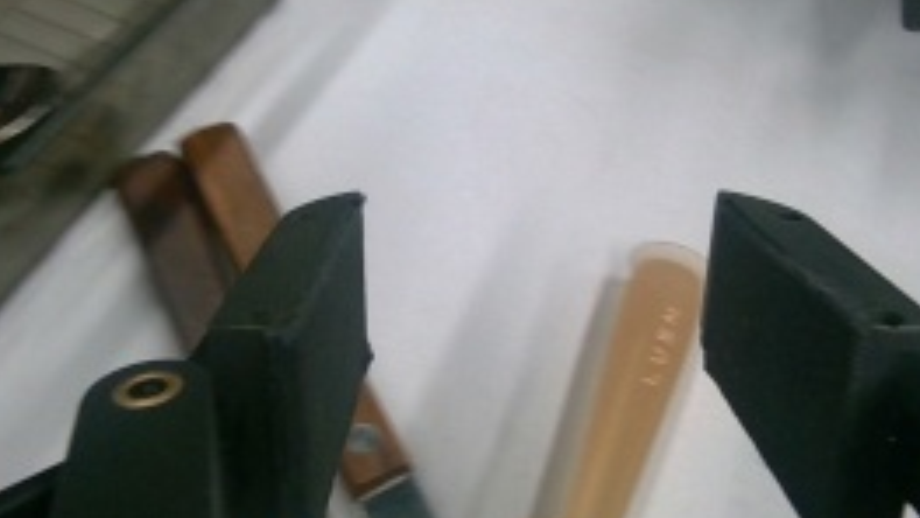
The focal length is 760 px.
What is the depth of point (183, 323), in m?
0.162
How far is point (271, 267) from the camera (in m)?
0.082
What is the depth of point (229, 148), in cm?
18.7
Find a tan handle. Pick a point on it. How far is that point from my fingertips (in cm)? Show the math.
Where the fingertips would meet: at (533, 253), depth ≈ 11.4 cm
Tan handle: at (662, 295), depth ≈ 17.2 cm
Ahead = object depth − fingertip depth = 17.2 − 11.4 = 5.8 cm
Right of the fingertips ≈ 3.4 cm
Down from the fingertips ≈ 1.4 cm
Distance = √(ahead² + right² + down²) = √(5.8² + 3.4² + 1.4²) = 6.9 cm
